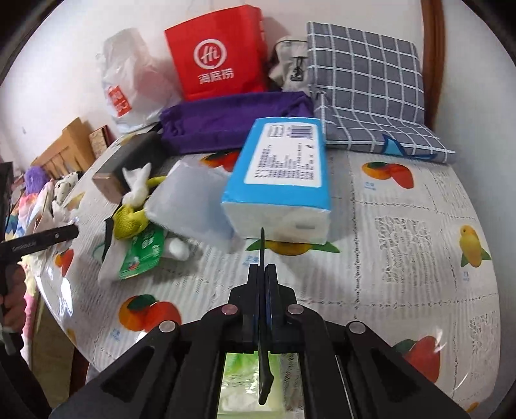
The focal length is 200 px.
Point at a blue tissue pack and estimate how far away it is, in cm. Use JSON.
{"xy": [276, 188], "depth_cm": 15.7}
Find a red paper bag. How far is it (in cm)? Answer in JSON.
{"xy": [228, 70], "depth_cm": 37.9}
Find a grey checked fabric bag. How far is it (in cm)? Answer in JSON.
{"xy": [364, 77], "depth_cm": 28.3}
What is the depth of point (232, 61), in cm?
36.0
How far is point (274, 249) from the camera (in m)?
0.187
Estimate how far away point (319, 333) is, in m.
0.062
